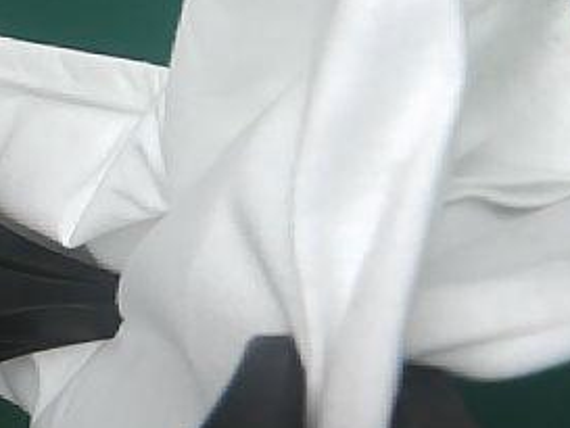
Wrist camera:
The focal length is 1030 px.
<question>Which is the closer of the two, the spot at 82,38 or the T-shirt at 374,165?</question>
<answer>Looks like the T-shirt at 374,165.</answer>
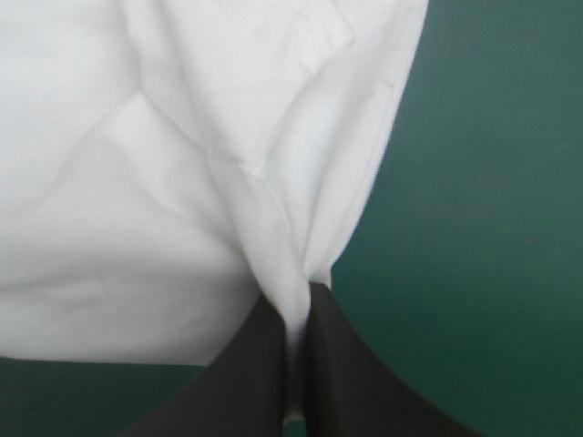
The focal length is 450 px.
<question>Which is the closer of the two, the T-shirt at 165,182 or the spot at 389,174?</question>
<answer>Looks like the T-shirt at 165,182.</answer>
